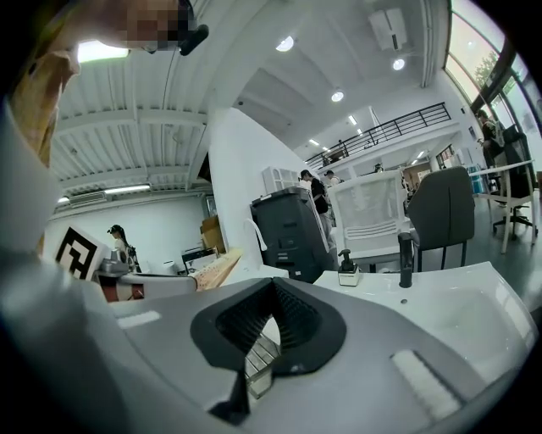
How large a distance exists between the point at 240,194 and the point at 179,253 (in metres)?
3.46

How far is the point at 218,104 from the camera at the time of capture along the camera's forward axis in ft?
3.99

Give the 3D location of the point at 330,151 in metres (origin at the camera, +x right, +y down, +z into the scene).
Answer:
(2.691, -2.967, 5.277)

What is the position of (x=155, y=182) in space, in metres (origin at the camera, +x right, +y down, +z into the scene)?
(-3.319, -0.920, 2.805)

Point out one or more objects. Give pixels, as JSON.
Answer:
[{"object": "sink counter", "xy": [439, 296]}]

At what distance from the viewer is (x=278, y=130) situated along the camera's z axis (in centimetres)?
522.4

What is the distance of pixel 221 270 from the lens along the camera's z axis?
185 millimetres

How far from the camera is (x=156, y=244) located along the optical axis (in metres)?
2.90

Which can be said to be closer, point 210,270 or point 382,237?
point 210,270

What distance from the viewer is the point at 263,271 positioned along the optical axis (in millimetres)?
716

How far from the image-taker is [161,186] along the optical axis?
10.336ft

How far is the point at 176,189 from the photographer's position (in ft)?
11.45

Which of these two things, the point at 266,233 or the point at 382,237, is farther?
the point at 266,233

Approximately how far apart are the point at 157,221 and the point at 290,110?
20.835ft

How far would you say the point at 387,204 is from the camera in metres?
0.59

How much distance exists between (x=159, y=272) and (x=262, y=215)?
3.92 m

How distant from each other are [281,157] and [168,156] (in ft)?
8.93

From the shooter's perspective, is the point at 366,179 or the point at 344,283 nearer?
the point at 344,283
